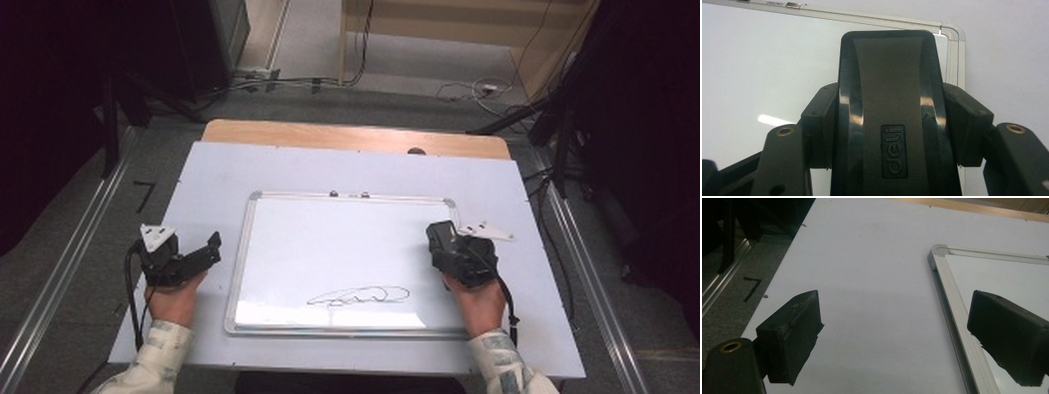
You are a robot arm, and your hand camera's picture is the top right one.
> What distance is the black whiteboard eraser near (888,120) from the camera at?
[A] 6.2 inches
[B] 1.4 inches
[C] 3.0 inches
[C]
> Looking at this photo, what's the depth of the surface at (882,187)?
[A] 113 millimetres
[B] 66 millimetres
[B]
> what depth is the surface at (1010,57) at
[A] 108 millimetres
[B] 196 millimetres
[B]
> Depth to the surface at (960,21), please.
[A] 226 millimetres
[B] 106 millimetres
[A]
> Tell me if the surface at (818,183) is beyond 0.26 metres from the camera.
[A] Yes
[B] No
[B]
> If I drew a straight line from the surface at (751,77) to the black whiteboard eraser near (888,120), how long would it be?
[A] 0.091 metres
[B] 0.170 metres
[B]
